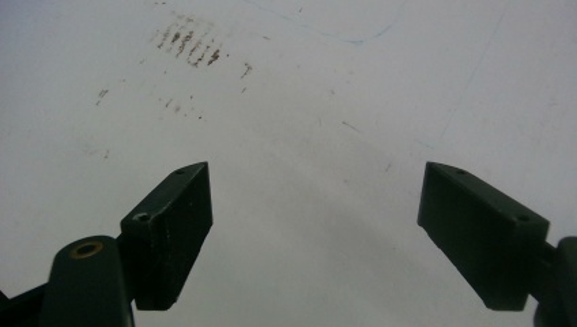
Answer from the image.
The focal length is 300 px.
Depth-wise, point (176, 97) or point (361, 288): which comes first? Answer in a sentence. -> Comparing how far point (176, 97) and point (361, 288) are from the camera, the nearer is point (361, 288).
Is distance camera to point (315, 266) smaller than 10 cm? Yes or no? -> No
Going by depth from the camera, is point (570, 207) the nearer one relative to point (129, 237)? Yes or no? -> No
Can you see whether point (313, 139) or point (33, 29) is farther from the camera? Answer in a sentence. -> Between point (313, 139) and point (33, 29), the object deeper in the scene is point (33, 29).
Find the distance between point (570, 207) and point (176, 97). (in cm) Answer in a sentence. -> The segment joining point (570, 207) and point (176, 97) has a length of 28.6 cm.
